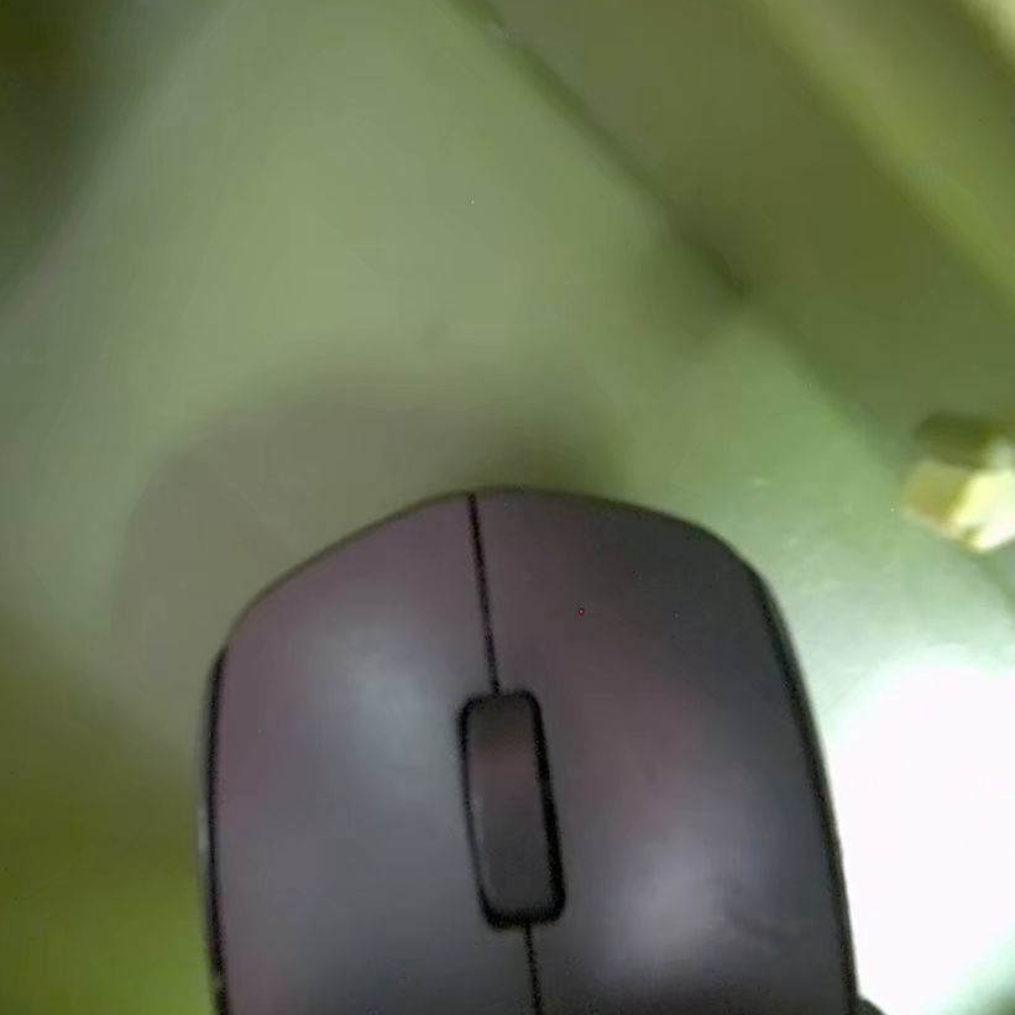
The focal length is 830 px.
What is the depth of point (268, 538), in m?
0.109
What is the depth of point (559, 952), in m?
0.072
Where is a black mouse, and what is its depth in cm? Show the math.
Pixel: (532, 917)
Edges: (210, 951), (842, 892)
Size in pixels = √((842 − 210)² + (951 − 892)²) = 635 px
Physical size ≈ 5.6 cm
Depth = focal length × physical size ÷ size in pixels = 830 × 5.6 ÷ 635 = 7.3 cm
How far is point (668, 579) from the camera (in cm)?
7.6
